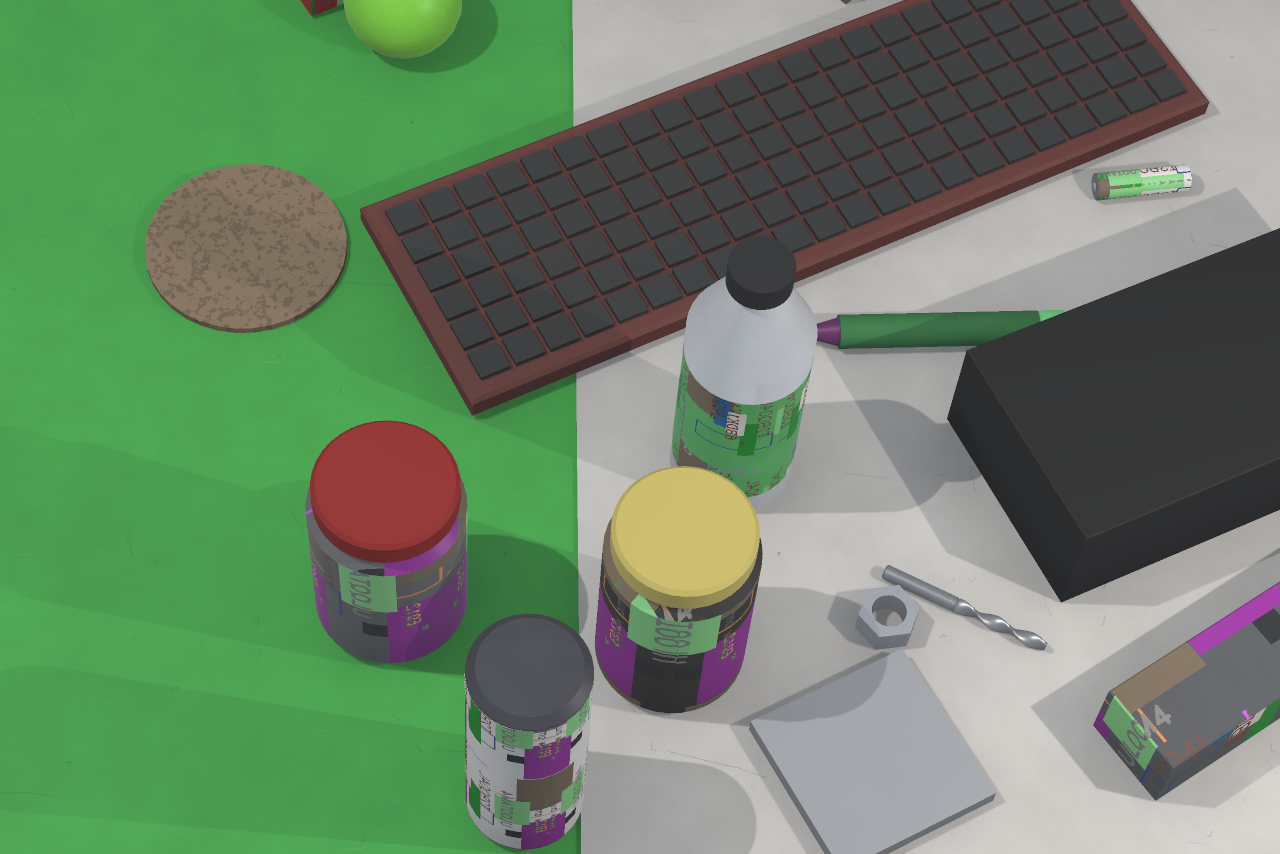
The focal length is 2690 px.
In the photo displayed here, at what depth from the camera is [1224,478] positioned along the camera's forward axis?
124.4 cm

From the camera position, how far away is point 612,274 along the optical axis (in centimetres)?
134.2

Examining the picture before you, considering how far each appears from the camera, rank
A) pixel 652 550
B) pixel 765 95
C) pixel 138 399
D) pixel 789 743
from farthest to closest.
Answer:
pixel 765 95
pixel 138 399
pixel 789 743
pixel 652 550

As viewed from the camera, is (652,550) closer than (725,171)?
Yes

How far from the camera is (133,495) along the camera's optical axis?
128.4 cm

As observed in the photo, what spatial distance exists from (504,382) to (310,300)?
0.367 ft

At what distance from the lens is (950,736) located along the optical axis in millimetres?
1229

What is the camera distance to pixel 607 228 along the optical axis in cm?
135.7

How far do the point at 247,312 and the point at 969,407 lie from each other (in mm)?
360

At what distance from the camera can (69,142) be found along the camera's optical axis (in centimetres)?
139.0

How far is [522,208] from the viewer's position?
1.360 meters

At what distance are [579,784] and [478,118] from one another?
1.327ft

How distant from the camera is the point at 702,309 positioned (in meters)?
1.198

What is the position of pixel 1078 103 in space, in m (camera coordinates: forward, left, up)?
(1.418, -0.231, 0.171)

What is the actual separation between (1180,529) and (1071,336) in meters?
0.105

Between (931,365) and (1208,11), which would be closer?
(931,365)

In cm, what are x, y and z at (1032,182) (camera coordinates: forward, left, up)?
(140.2, -20.5, 12.8)
